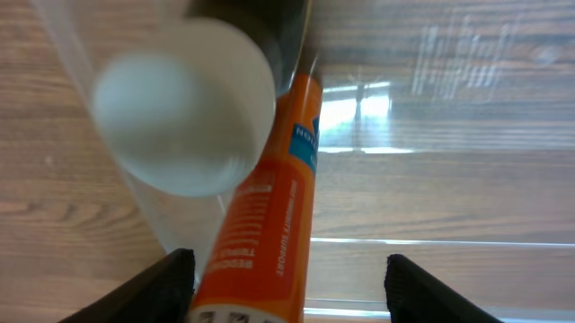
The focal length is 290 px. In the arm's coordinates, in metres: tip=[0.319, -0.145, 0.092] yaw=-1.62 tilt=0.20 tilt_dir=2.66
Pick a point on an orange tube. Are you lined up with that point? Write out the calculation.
Orange tube: pixel (252, 288)
Spot straight below the gripper: (302, 120)
Error right in the picture ~ -0.006 m
Error up in the picture ~ 0.019 m (measured in the arm's xy plane; from this camera angle, the point appears below the landing spot)
Picture right, in the arm's axes = (cos(yaw), sin(yaw)) = (cos(-1.62), sin(-1.62)) = (-0.049, -0.999)
Picture up, in the arm's axes = (-sin(yaw), cos(yaw)) = (0.999, -0.049)
Move = error right * picture right + error up * picture up = -0.006 * (-0.049, -0.999) + 0.019 * (0.999, -0.049) = (0.019, 0.005) m
Target = tip + move = (0.319, -0.145) + (0.019, 0.005) = (0.338, -0.140) m
Length of the move = sqrt(0.019**2 + 0.005**2) = 0.01965 m
Lined up (within 0.02 m)? 0.01965 < 0.02, so yes
